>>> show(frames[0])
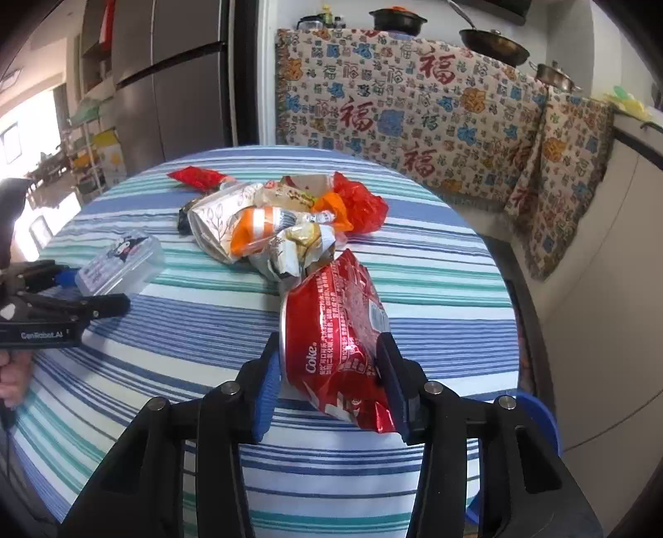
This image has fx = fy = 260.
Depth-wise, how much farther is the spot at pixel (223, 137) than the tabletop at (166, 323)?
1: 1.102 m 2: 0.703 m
2
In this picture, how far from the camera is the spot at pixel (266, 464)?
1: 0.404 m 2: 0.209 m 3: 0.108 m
3
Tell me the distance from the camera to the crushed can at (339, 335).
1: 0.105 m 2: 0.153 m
1
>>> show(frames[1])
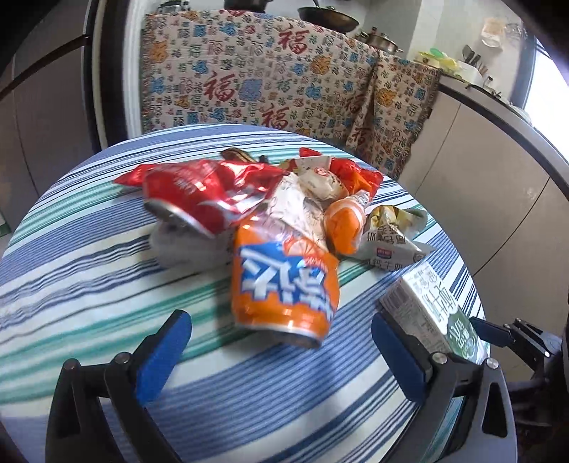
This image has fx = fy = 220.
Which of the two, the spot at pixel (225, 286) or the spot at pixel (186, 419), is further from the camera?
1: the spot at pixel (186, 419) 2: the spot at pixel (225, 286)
2
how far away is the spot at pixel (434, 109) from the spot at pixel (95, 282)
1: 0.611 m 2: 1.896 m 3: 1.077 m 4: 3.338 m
3
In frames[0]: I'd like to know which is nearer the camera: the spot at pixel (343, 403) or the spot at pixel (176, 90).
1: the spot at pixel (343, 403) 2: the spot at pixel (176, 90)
1
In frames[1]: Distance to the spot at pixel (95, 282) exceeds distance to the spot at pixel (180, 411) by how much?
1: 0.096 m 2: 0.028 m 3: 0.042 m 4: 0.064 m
3
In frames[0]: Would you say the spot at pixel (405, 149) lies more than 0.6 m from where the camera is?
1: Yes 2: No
1
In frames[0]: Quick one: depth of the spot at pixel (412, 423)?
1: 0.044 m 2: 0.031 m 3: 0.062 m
3
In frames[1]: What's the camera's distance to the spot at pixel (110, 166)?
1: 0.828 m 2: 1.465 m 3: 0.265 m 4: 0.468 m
3
